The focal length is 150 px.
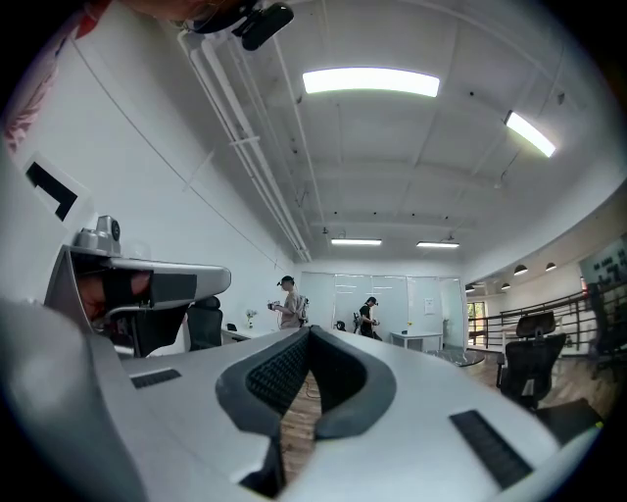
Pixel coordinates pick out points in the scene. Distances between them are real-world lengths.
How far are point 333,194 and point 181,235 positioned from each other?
298.2 cm

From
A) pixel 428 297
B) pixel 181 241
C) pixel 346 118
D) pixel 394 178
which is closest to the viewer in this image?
pixel 181 241

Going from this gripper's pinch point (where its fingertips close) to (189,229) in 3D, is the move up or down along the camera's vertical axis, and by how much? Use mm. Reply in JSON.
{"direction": "up", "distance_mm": 313}

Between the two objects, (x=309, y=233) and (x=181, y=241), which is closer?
(x=181, y=241)

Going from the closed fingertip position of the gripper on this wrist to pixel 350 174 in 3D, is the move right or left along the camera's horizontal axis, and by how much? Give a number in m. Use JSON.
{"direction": "right", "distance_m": 0.696}

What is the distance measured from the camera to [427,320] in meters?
3.320

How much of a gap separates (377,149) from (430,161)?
1061 millimetres

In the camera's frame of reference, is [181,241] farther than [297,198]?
No

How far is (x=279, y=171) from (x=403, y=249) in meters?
4.087

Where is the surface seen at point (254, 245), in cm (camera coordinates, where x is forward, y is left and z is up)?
(251.1, 104.2, 16.4)

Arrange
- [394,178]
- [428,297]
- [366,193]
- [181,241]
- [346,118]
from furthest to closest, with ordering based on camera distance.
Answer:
[428,297]
[366,193]
[394,178]
[346,118]
[181,241]

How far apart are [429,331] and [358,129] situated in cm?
497.9

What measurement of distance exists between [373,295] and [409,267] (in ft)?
4.648

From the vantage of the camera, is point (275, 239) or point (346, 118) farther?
point (275, 239)

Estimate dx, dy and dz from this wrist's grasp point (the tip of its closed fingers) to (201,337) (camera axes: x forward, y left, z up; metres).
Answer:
(1.070, 1.131, -0.791)

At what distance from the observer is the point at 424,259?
396.1cm

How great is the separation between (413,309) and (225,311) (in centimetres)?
441.4

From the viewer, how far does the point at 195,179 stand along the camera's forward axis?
4.087 feet

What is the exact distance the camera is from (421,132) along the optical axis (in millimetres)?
1631

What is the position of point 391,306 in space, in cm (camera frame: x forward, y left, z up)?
(367.5, -215.0, -141.7)

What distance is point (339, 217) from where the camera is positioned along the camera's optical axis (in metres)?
3.836

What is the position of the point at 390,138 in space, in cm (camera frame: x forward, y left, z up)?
(188.8, -126.1, 189.8)

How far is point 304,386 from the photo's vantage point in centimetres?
170.2

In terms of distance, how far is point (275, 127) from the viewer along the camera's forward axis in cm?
190.1

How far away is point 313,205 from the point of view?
3688 mm

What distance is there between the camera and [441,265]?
3.782m

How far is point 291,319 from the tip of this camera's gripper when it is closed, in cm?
223.4
